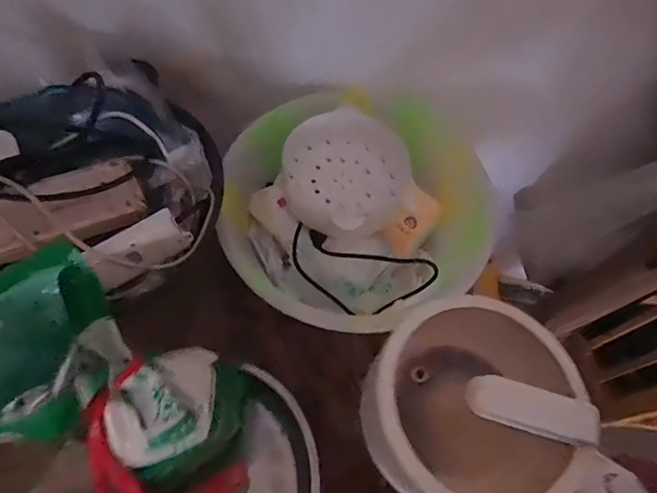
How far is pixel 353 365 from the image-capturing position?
0.667 meters

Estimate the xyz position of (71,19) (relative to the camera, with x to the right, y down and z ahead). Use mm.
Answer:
(-451, -398, 762)

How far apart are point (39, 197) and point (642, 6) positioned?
0.894 metres

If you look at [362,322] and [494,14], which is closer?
[362,322]

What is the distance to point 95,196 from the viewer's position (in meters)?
0.571

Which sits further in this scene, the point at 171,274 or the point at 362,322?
the point at 171,274

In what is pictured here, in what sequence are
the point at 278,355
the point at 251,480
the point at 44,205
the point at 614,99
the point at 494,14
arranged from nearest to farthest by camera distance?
the point at 251,480 < the point at 44,205 < the point at 278,355 < the point at 614,99 < the point at 494,14

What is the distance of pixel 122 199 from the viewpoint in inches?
23.46

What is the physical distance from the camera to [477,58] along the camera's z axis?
1044 mm

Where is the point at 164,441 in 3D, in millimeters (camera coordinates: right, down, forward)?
(-150, 179, 400)

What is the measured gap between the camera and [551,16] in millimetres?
833

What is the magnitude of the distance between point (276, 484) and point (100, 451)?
0.180 meters

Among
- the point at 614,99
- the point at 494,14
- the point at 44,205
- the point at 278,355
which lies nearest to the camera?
the point at 44,205

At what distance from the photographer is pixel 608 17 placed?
2.388 feet

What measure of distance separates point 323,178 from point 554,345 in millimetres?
418

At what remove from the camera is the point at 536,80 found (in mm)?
951

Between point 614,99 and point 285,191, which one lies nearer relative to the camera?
point 285,191

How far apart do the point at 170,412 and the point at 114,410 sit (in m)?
0.048

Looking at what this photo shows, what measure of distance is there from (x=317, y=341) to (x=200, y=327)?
0.181 meters

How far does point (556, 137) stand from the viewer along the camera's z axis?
3.204 feet

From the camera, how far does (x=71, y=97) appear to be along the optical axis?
2.072 ft

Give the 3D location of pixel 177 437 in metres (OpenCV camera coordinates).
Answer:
(-0.140, 0.178, 0.404)

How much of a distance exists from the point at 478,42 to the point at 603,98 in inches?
12.70
